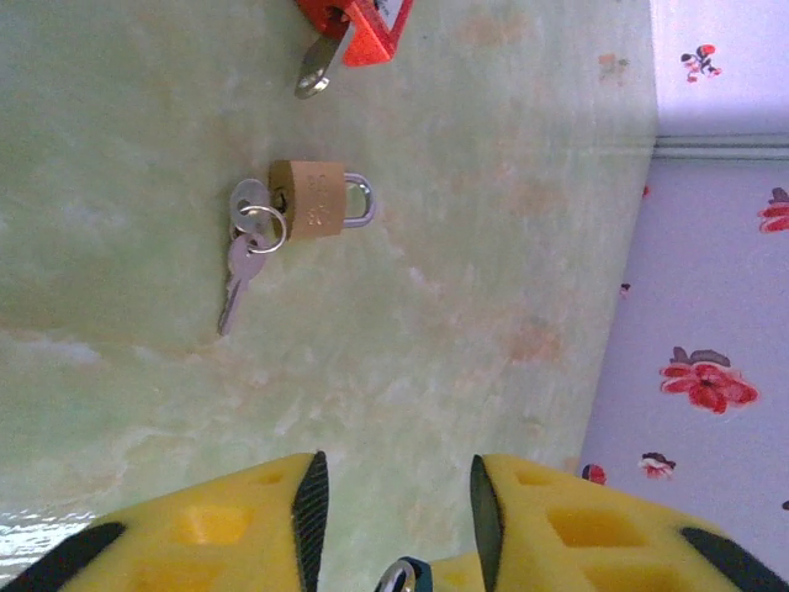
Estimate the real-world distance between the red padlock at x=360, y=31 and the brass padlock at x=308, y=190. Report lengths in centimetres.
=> 5.2 cm
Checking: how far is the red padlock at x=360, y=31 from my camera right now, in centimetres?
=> Roughly 14.9 cm.
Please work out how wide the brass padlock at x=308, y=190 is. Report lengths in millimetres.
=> About 24 mm across.
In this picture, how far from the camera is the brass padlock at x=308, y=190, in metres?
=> 0.151 m.
